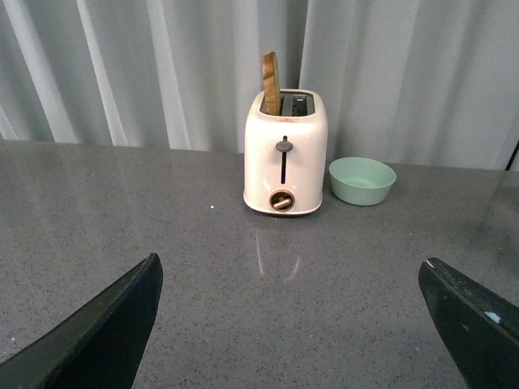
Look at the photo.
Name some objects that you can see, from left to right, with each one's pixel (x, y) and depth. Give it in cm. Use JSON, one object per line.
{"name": "bread slice", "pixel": [271, 79], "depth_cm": 50.0}
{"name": "white toaster", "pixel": [285, 154], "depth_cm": 46.5}
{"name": "green bowl", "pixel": [355, 181], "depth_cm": 64.7}
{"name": "gray curtain", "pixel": [429, 82], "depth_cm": 64.3}

